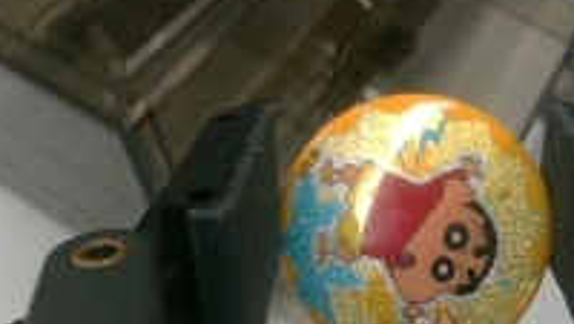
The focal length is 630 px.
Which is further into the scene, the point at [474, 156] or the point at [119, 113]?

The point at [119, 113], I'd say.

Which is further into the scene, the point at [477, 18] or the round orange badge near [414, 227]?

The point at [477, 18], I'd say.

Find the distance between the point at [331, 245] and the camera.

0.091 m.

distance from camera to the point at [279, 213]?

0.098 m or so.

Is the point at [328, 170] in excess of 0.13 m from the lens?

No.

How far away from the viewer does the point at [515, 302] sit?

0.086 m from the camera.

